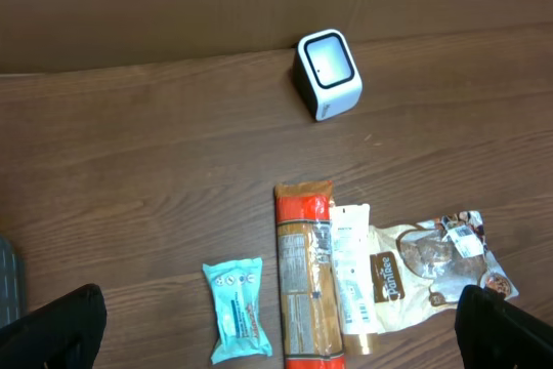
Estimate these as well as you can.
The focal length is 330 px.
How far must I translate sideways so my jaws align with the brown snack pouch at (x=309, y=308) (cm)? Roughly is fine. Spell it out.
Right five centimetres.
remaining fingertip advance to the brown snack pouch at (x=309, y=308) (cm)? Roughly is fine. Spell it out.
Twenty-six centimetres.
Estimate the vertical offset, in the gripper's own frame, from the end-effector axis to the brown snack pouch at (x=309, y=308). Report lengths in cm. Roughly is fine. Spell it out.
Down twenty-eight centimetres.
